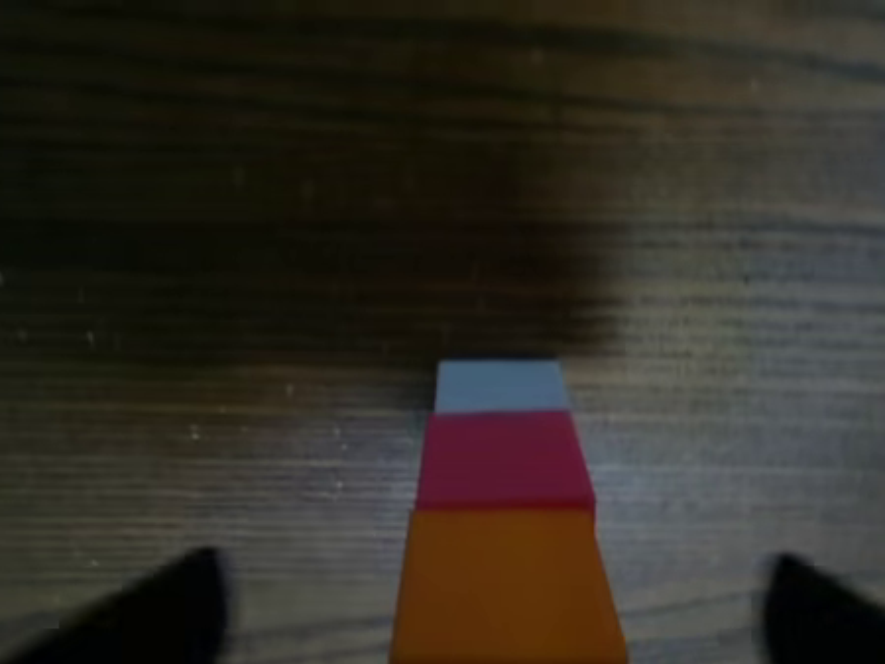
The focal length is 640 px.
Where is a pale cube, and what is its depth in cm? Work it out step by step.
Position in the image: (500, 386)
Opposite edges: (437, 387), (563, 387)
Apparent size = 563 - 437 = 126 px
Real size: about 2.5 cm
Distance = focal length * real size / apparent size = 640 * 2.5 / 126 = 12.7 cm
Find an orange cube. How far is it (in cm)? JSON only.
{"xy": [508, 602], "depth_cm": 7.5}
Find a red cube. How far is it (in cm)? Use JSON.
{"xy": [504, 466], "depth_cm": 10.0}
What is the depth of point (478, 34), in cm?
11.4
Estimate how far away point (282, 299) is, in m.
0.131
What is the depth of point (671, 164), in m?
0.124
